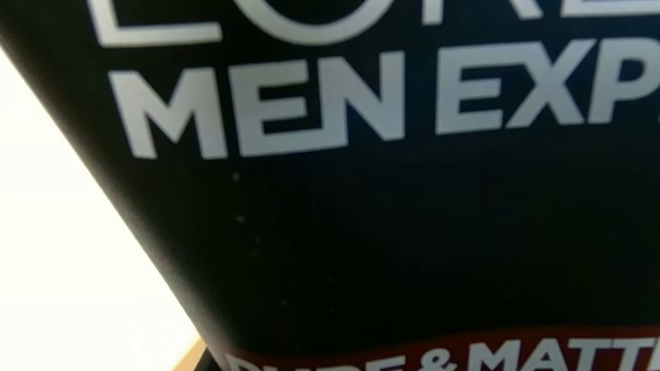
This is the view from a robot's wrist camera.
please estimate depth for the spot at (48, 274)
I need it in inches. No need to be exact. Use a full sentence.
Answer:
The estimated depth of the spot at (48, 274) from the camera is 13in.
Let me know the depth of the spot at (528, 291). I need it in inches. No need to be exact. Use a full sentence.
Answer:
The spot at (528, 291) lies at roughly 3in from the camera.
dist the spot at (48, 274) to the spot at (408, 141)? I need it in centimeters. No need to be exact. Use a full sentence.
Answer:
A straight line from the spot at (48, 274) to the spot at (408, 141) would be 31cm long.
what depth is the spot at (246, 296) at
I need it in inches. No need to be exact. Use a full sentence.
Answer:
From the viewpoint of this photo, the spot at (246, 296) is 3in away.
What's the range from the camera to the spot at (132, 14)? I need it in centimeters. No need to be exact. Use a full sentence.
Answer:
The depth of the spot at (132, 14) is 6cm.
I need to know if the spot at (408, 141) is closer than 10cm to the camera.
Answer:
yes
